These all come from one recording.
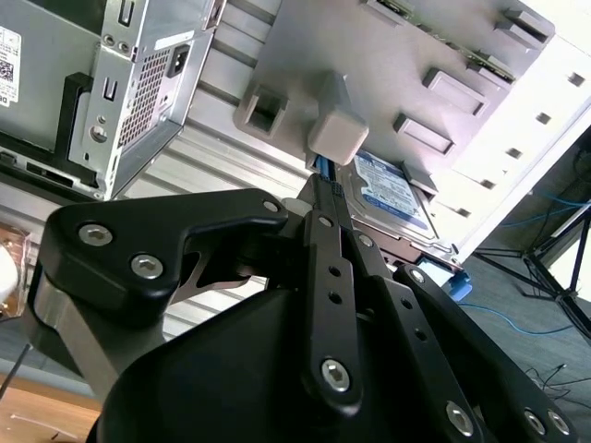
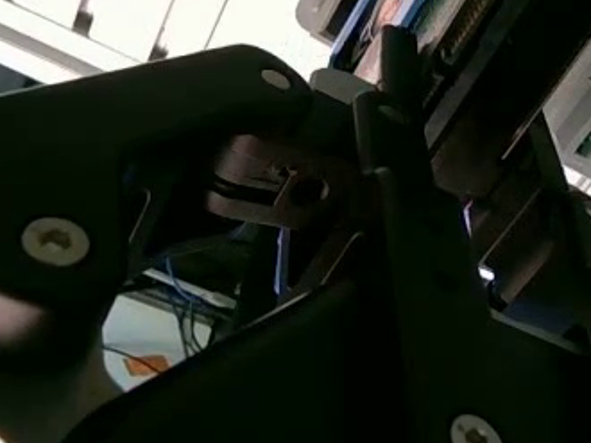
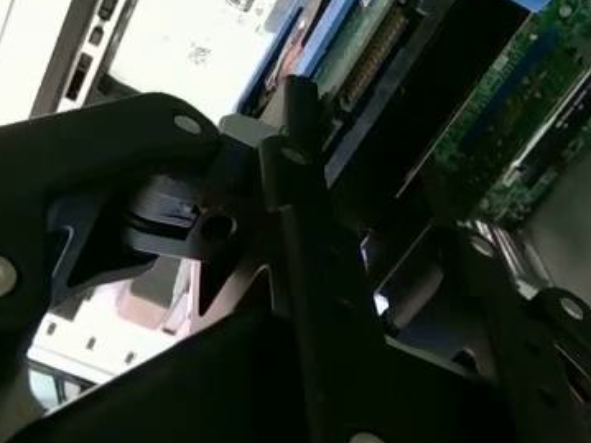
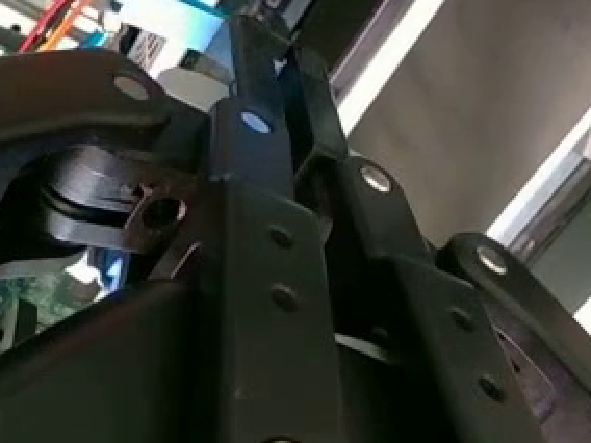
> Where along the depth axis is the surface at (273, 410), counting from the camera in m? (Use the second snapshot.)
0.070 meters
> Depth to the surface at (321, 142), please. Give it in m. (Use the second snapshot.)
0.112 meters
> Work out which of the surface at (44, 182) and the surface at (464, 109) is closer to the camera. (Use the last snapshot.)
the surface at (44, 182)
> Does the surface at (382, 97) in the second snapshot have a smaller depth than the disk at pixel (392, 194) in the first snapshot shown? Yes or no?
yes
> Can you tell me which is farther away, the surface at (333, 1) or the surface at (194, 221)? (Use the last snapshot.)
the surface at (333, 1)
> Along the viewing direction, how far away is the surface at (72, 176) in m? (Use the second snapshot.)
0.082 meters
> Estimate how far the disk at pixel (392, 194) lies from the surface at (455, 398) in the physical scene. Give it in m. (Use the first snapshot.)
0.240 meters
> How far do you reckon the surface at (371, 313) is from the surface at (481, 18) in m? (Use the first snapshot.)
0.310 meters
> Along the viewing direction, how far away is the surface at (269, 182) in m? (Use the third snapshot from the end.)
0.114 meters
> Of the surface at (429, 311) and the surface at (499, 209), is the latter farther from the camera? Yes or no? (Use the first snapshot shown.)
yes
